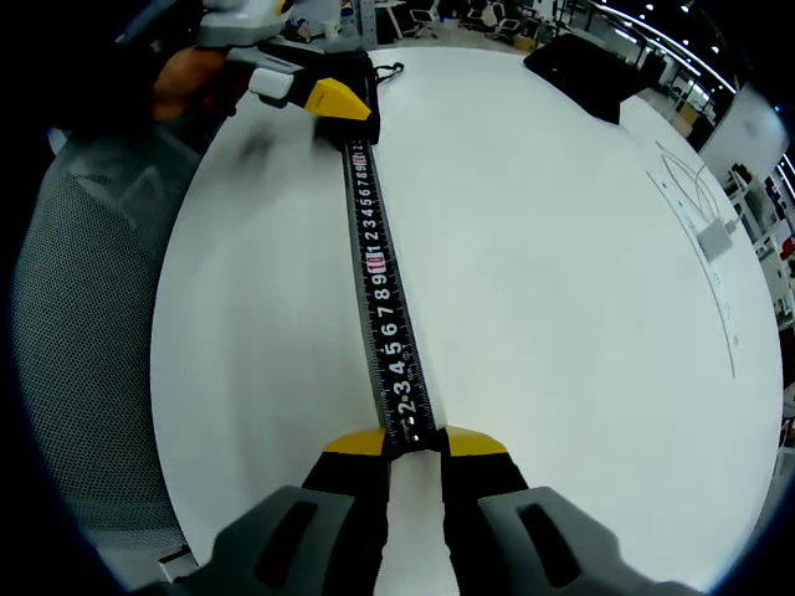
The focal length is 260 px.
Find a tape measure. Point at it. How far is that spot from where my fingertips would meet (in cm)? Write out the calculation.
Where the fingertips would meet: at (415, 425), depth ≈ 12.5 cm
Tape measure: at (390, 344), depth ≈ 12.9 cm
Ahead = object depth − fingertip depth = 12.9 − 12.5 = 0.4 cm
Right of the fingertips ≈ -1.2 cm
Down from the fingertips ≈ -4.2 cm
Distance = √(ahead² + right² + down²) = √(0.4² + (-1.2)² + (-4.2)²) = 4.4 cm
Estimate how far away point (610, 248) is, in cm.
16.3
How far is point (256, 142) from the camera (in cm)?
22.4
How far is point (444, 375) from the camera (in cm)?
13.5
